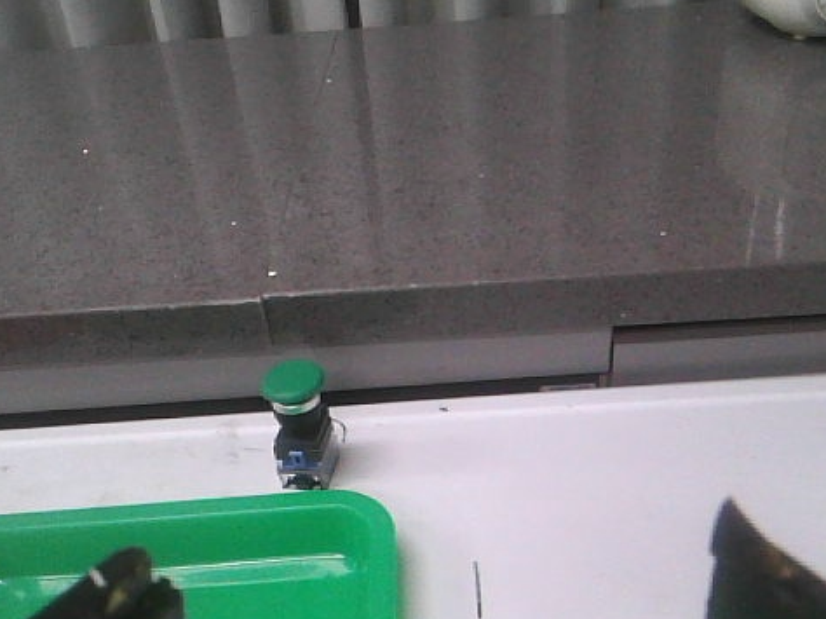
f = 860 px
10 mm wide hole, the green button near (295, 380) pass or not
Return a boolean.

false

